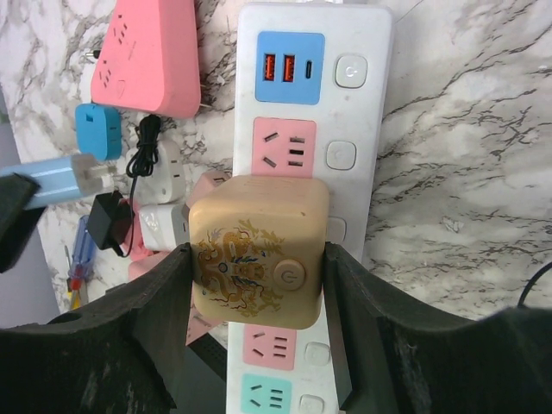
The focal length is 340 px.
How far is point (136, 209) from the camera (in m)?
0.330
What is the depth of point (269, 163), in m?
0.183
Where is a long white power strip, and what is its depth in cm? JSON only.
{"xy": [313, 59], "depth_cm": 16.5}
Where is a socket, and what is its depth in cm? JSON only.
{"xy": [269, 347], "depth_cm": 21.7}
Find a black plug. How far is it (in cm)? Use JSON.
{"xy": [108, 226], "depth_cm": 32.6}
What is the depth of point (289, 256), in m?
0.134
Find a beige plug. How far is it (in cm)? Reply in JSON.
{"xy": [257, 230], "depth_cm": 13.4}
